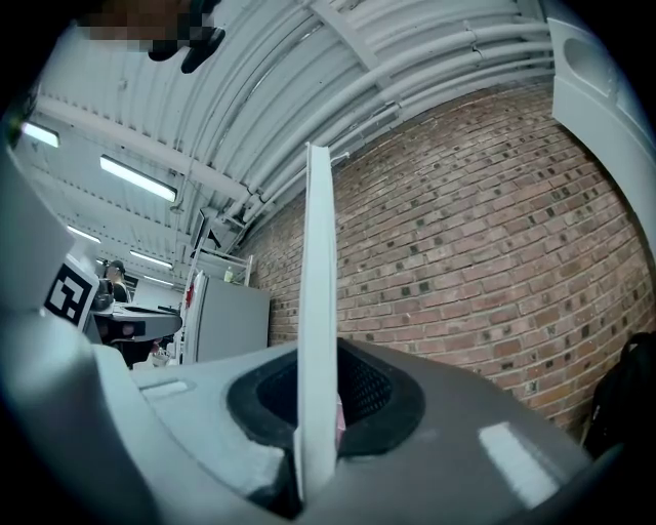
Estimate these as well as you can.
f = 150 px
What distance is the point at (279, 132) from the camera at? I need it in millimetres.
Approximately 1273 mm.
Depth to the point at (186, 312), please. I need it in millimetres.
Close to 1064 mm.
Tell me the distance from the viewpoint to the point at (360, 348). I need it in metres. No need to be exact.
About 0.09 m.
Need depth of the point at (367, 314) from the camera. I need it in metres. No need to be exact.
Depth: 0.70 m.
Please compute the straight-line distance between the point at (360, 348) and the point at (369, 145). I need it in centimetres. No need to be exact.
I'd say 144 cm.
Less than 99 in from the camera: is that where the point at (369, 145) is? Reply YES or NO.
YES
